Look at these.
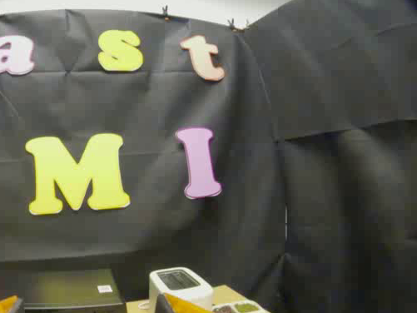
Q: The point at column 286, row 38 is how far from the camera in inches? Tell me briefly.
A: Roughly 47.2in.
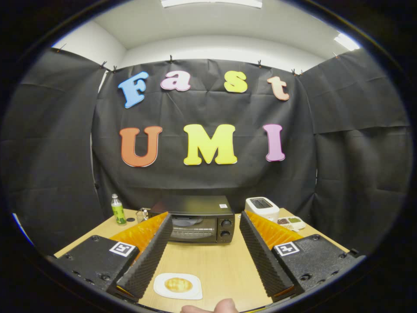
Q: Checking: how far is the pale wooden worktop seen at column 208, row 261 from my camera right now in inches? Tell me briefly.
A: Roughly 14.5in.
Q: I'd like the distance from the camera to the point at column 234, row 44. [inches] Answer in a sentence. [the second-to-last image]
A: The camera is 52.6in from the point at column 234, row 44.
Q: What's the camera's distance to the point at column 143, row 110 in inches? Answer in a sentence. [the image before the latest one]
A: Its depth is about 40.6in.
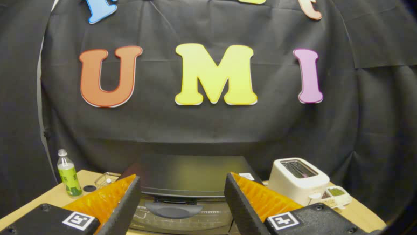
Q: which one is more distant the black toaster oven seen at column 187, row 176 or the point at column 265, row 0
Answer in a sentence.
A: The point at column 265, row 0 sits farther back.
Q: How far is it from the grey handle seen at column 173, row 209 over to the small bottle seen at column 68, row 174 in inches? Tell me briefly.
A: approx 14.4in
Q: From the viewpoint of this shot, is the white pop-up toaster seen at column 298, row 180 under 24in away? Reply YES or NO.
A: YES
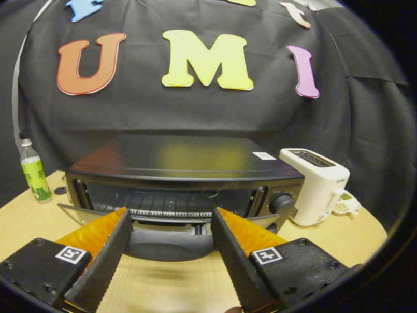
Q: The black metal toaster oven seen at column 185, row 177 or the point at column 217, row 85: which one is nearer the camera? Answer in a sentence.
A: The closer one is the black metal toaster oven seen at column 185, row 177.
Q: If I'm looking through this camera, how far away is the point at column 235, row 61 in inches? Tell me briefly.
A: 21.8in from the camera.
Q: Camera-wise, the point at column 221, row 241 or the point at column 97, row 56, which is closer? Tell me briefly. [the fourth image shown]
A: The point at column 221, row 241.
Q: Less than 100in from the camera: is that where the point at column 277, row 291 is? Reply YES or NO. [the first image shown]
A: YES
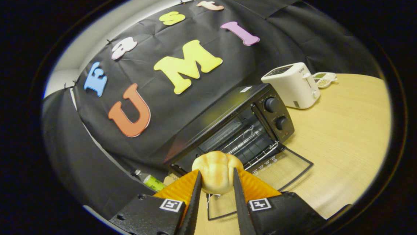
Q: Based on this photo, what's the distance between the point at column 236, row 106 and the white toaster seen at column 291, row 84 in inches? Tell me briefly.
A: 9.1in or so.
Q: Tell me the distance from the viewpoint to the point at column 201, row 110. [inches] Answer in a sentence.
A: I'd say 24.9in.
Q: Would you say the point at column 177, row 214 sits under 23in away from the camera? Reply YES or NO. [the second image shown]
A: YES
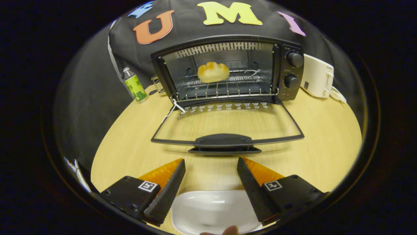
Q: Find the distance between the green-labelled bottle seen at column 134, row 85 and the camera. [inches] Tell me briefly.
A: Roughly 13.0in from the viewpoint.
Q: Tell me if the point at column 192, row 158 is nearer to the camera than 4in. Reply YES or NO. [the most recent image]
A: NO
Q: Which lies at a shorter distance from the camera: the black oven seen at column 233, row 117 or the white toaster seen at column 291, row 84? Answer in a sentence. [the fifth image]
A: The black oven is closer to the camera.
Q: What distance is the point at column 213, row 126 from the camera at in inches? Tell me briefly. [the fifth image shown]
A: About 9.3in from the camera.
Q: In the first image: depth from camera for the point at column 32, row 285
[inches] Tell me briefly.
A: Around 17.1in.
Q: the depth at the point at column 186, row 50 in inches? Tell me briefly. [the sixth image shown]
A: Looks like 6.2in.
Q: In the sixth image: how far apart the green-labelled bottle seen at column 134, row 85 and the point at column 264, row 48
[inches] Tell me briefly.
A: Best guess: 18.1in.
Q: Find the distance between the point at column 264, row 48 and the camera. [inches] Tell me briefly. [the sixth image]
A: Maybe 5.4in.
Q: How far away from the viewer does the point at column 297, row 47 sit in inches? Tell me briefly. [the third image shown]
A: About 29.0in.
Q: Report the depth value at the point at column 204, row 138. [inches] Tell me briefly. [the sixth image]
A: About 6.0in.
